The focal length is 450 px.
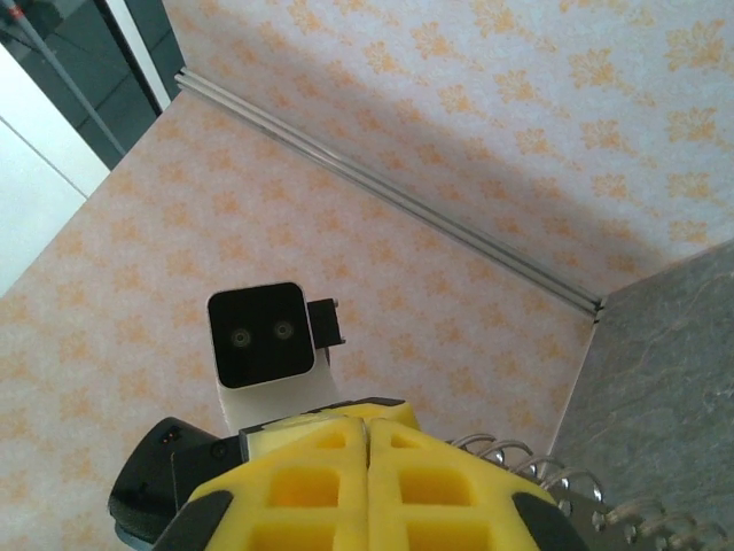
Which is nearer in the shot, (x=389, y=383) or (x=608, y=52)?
(x=608, y=52)

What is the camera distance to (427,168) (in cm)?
80.1

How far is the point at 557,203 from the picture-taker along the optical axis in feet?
2.324

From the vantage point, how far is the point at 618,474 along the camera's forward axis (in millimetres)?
545

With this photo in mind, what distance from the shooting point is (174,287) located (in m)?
0.809

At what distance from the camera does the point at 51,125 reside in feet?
6.800

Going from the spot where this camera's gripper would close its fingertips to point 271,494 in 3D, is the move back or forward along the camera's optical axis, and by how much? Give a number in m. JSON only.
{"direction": "back", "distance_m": 0.027}

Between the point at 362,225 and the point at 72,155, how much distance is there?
211.1 cm

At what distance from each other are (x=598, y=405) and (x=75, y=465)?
0.819 meters

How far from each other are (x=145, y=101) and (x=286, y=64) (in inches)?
112.00

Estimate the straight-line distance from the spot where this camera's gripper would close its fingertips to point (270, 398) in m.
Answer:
0.105

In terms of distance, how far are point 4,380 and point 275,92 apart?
676 mm

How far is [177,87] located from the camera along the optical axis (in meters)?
3.055

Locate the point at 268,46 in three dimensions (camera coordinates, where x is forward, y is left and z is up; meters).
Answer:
(0.730, 0.168, 0.369)

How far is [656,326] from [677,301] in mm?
44

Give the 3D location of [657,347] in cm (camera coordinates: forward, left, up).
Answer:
(60.5, -39.0, -10.3)

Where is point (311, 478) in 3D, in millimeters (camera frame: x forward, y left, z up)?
(71, 10, -33)

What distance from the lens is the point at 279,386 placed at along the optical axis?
190mm

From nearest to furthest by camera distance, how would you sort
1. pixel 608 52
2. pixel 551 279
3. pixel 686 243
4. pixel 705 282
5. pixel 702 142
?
pixel 608 52 → pixel 702 142 → pixel 705 282 → pixel 686 243 → pixel 551 279

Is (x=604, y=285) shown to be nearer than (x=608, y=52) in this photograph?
No

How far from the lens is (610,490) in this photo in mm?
543

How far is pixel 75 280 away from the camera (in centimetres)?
79.3

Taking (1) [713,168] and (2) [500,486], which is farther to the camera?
(1) [713,168]

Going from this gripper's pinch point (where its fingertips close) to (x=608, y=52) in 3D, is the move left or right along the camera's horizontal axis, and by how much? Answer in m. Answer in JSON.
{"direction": "right", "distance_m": 0.248}

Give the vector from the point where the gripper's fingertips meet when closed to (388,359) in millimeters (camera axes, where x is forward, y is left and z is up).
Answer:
(724, -30, -125)

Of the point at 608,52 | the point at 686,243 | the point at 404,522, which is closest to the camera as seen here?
the point at 404,522

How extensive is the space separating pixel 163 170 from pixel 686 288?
909 mm
